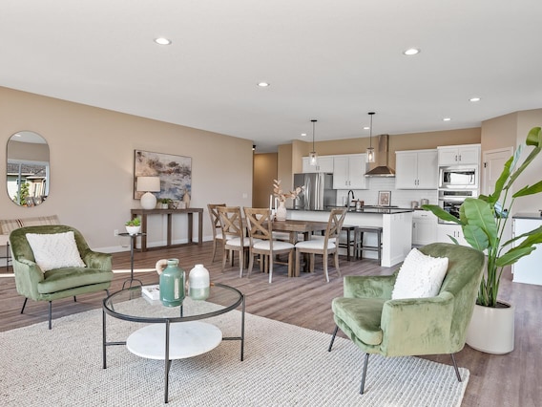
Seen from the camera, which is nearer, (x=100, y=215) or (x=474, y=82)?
(x=474, y=82)

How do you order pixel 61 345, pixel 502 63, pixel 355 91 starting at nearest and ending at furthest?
pixel 61 345, pixel 502 63, pixel 355 91

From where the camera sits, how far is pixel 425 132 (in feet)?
27.9

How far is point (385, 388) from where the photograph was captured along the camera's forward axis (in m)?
2.15

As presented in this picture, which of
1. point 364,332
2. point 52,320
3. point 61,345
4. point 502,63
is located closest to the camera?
point 364,332

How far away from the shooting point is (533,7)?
289 centimetres

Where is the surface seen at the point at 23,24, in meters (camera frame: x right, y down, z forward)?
(-2.23, -1.61, 3.30)

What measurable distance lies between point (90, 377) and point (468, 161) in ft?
25.1

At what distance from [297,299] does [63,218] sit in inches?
172

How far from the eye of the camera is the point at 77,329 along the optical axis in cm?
294

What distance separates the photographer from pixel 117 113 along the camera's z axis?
683 centimetres

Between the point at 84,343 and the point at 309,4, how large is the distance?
3080mm

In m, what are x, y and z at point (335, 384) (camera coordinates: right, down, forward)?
(0.38, 1.07, 2.18)

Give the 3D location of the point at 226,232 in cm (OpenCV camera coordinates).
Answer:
(-63, 41, 522)

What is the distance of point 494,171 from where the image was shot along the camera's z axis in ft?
23.0

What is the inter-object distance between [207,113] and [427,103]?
3.78 meters

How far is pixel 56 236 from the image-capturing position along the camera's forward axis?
3516mm

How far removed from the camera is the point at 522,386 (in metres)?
2.22

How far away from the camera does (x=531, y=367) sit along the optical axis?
247 cm

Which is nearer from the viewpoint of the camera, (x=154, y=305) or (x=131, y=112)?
(x=154, y=305)

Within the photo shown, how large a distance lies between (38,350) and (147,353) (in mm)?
998

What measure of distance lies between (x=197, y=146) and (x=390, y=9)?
6146 millimetres
